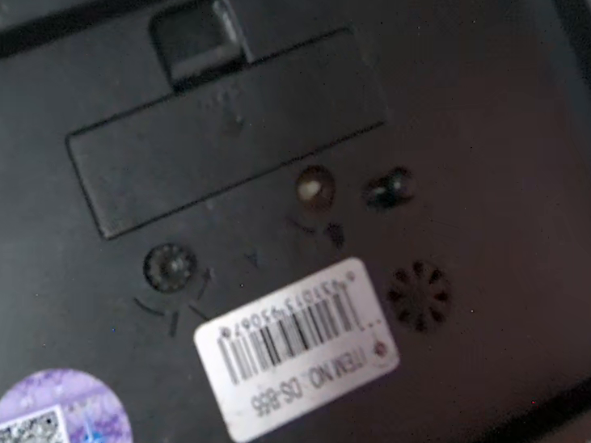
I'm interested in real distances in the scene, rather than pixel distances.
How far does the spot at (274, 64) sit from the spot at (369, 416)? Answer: 0.058 metres
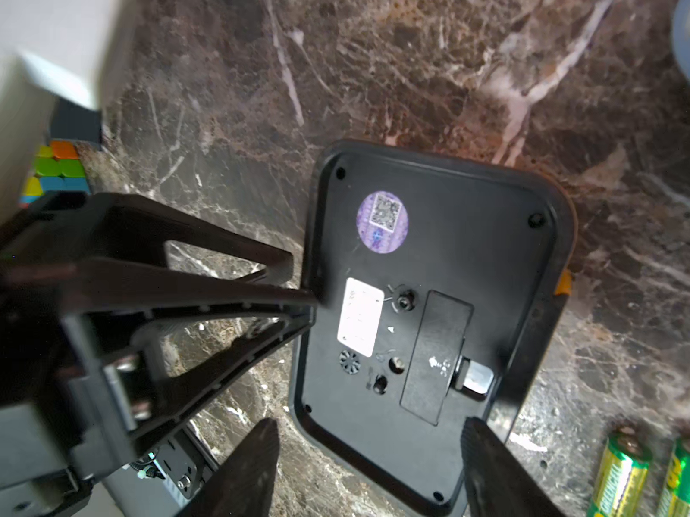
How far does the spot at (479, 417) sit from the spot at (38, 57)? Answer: 0.164 metres
